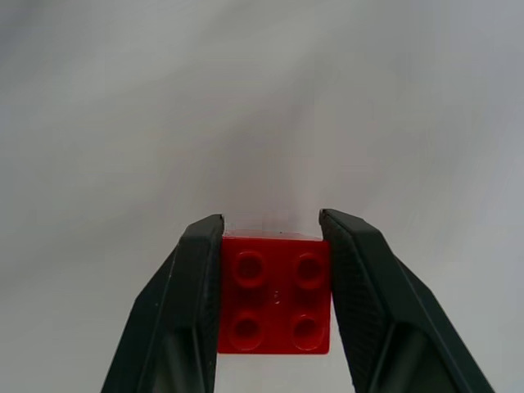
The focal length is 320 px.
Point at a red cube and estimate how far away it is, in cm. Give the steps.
Position in the image: (274, 295)
Endpoints: (273, 353), (276, 236)
Apparent size = √((276 − 273)² + (353 − 236)²) = 117 px
True size ≈ 3.1 cm
Distance from the camera = focal length × true size / apparent size = 320 × 3.1 / 117 = 8.5 cm
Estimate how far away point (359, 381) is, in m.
0.069
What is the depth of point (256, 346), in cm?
8.4
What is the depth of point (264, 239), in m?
0.083
